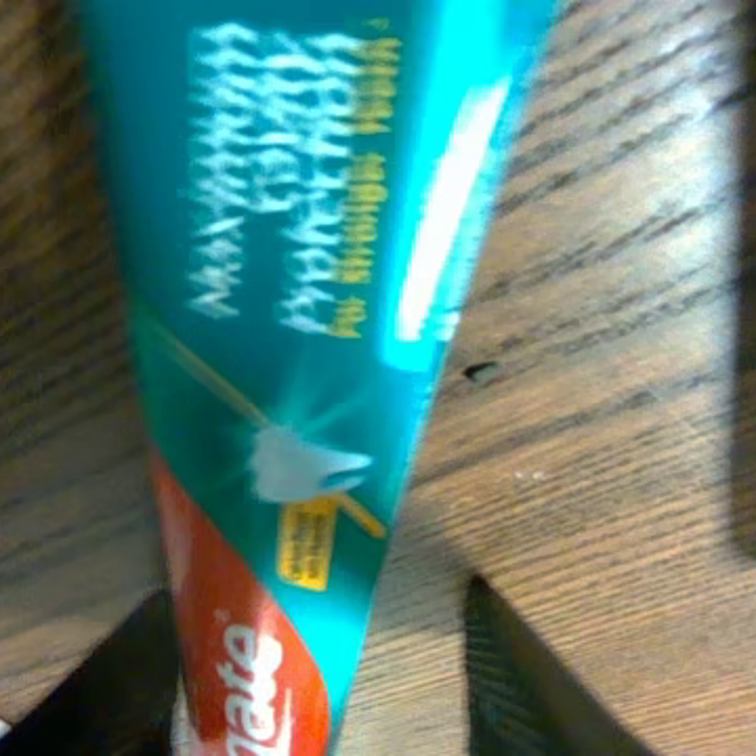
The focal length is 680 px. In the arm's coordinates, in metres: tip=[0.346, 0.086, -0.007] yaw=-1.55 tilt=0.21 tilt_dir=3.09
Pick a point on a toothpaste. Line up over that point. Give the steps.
Toothpaste: pixel (307, 122)
Where the gripper would land: (303, 625)
Offset right in the picture ≈ 0.000 m
Offset up in the picture ≈ 0.071 m
Picture right, in the arm's axes = (cos(yaw), sin(yaw)) = (cos(-1.55), sin(-1.55)) = (0.021, -1.000)
Picture up, in the arm's axes = (-sin(yaw), cos(yaw)) = (1.000, 0.021)
Move = offset right × picture right + offset up × picture up = 0.000 × (0.021, -1.000) + 0.071 × (1.000, 0.021) = (0.071, 0.001) m
Target = tip + move = (0.346, 0.086) + (0.071, 0.001) = (0.417, 0.087) m
Length of the move = √(0.071² + 0.001²) = 0.071 m
Lined up before moving (within 0.02 m)? 0.071 ≥ 0.02, so no
